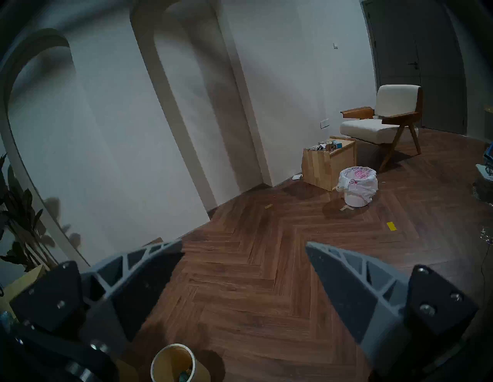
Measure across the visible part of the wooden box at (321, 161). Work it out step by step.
Actual size ≈ 51.1 cm
Endpoints: (302, 160), (354, 165)
Size in pixels = √((354 − 302)² + (165 − 160)²) = 52 px
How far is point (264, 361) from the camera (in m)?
0.743
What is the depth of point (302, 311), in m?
0.906
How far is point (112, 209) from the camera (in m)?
1.596
